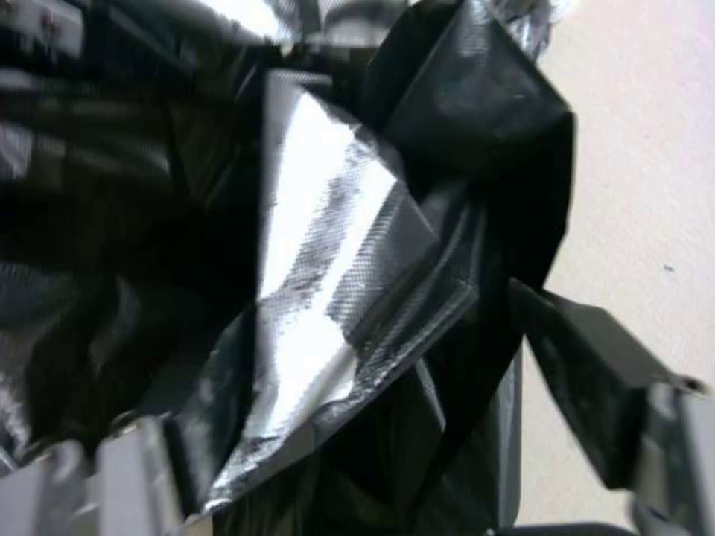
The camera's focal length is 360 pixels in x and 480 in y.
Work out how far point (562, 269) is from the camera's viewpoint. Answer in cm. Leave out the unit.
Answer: 25.9
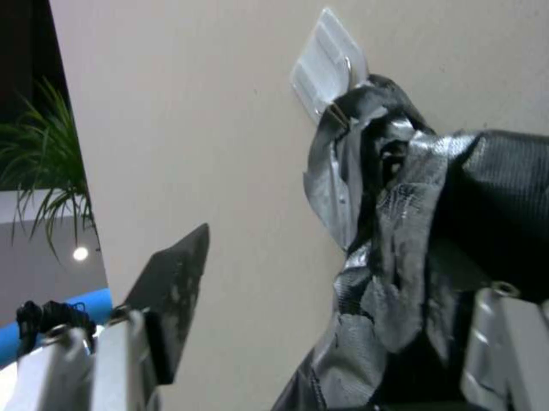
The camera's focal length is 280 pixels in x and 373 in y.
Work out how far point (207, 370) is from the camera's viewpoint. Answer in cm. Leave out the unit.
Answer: 30.2
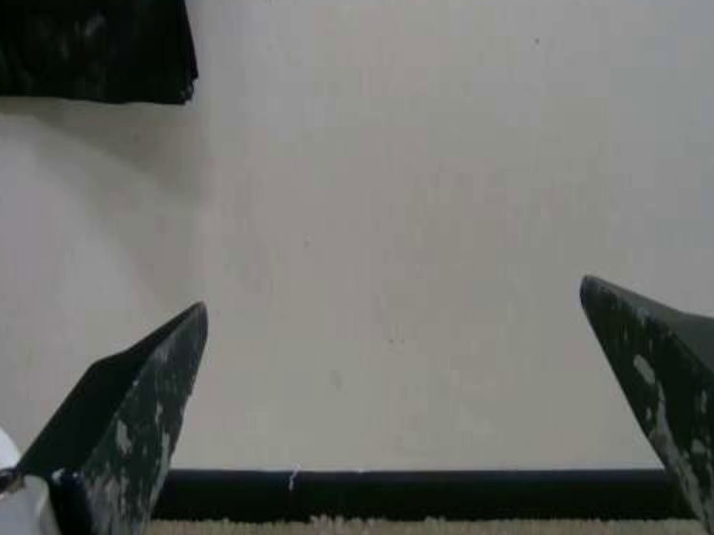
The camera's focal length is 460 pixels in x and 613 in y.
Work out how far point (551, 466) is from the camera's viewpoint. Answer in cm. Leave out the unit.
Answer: 54.3
